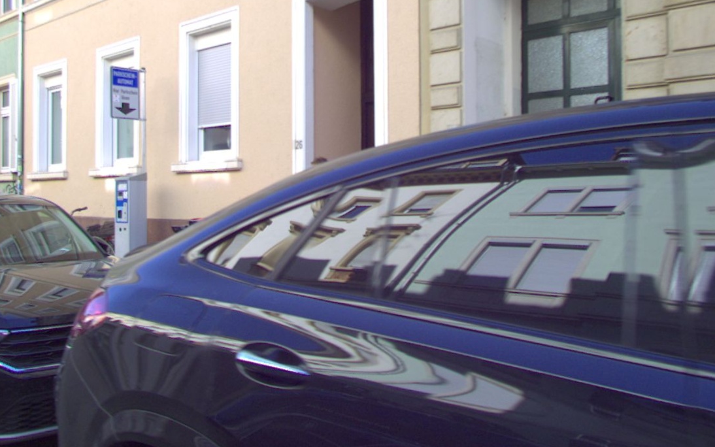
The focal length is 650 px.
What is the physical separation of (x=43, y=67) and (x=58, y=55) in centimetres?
63

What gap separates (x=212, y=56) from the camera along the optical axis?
9.25m

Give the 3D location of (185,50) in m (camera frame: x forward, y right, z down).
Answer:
(9.35, -2.57, -2.48)

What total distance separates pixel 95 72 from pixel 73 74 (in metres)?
0.78

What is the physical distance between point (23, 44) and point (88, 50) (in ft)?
8.54

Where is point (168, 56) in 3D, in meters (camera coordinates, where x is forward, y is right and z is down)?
(9.55, -2.88, -2.45)

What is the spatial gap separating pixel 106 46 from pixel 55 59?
1.84 meters

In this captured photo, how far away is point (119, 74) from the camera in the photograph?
9158mm

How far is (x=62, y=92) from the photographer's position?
11.6m

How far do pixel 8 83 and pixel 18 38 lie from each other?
1070 millimetres

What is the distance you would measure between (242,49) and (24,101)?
257 inches

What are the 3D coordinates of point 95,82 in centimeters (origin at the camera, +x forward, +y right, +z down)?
(1087, -457, -236)

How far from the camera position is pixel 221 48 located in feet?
29.9

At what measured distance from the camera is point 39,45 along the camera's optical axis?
12158 mm

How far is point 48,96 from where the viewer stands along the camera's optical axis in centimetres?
1247

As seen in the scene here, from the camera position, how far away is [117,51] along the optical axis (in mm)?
10487

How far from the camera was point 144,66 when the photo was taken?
388 inches

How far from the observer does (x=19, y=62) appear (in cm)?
1263
